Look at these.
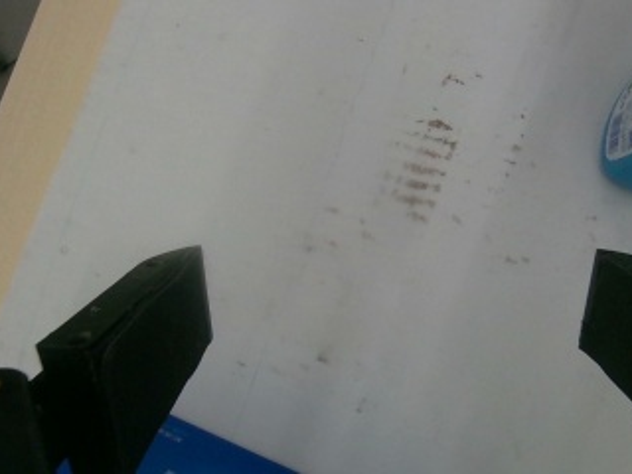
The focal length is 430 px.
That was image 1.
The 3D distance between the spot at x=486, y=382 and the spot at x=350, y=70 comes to 230mm.
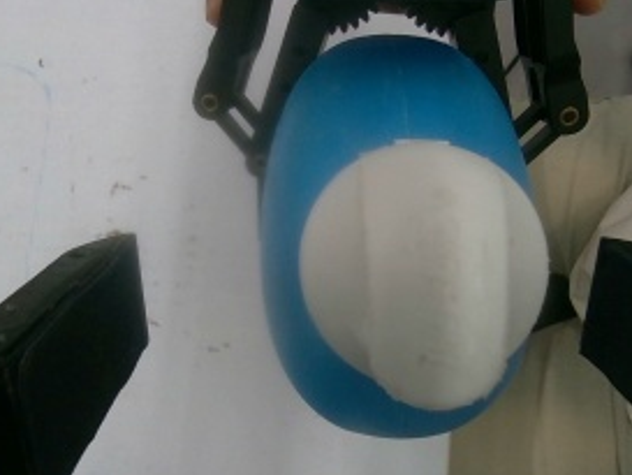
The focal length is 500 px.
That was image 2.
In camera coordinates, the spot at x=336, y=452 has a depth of 333mm.
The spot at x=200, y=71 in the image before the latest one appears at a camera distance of 319mm.
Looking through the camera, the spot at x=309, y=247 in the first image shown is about 295mm away.
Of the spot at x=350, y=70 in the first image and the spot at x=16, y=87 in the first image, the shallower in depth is the spot at x=350, y=70 in the first image.
